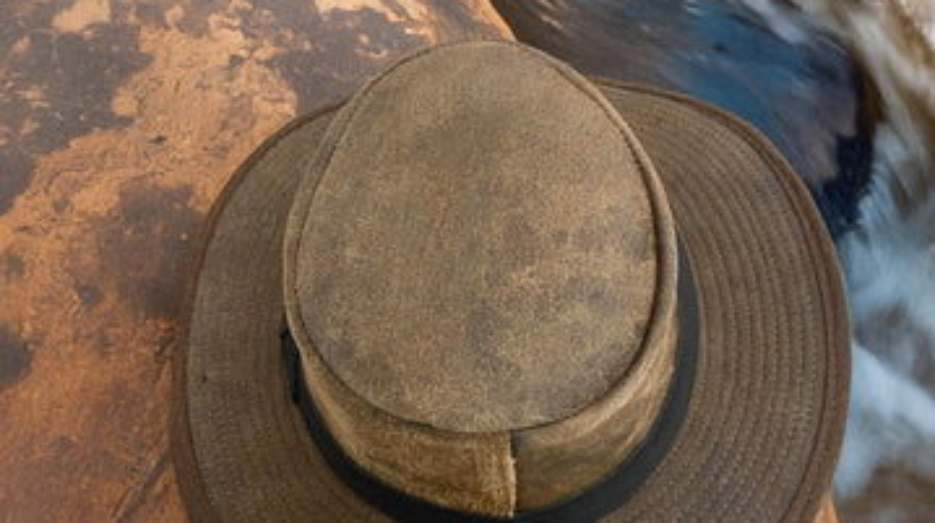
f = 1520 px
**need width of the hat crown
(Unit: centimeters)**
17.0

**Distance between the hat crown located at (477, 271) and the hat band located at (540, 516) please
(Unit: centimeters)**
13.4

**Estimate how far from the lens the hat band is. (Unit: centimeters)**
72.9

